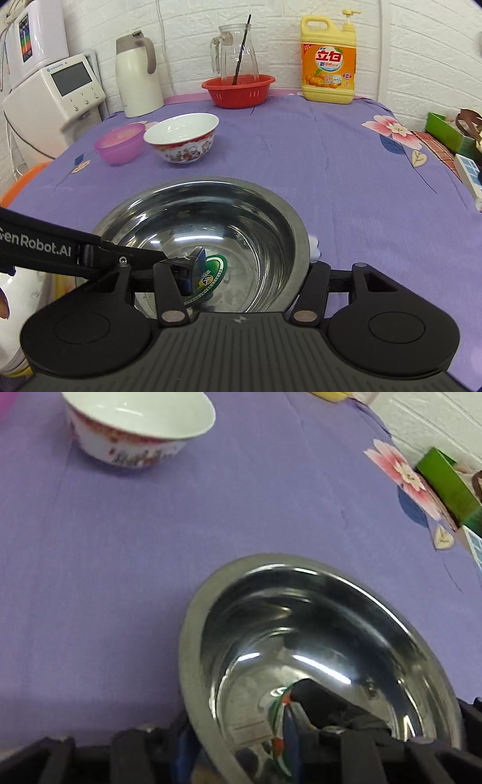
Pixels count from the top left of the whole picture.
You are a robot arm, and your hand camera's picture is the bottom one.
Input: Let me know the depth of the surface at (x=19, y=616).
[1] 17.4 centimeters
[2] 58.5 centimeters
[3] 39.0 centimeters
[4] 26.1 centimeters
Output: 1
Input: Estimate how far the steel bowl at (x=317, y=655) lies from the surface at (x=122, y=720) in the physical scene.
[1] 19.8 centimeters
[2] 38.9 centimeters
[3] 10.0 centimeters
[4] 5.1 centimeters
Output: 3
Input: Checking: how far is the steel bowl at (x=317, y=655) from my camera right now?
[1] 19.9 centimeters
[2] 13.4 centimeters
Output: 1
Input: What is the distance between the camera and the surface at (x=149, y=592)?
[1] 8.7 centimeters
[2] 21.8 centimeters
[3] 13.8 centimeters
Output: 2
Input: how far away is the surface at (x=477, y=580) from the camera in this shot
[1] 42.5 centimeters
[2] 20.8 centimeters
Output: 1
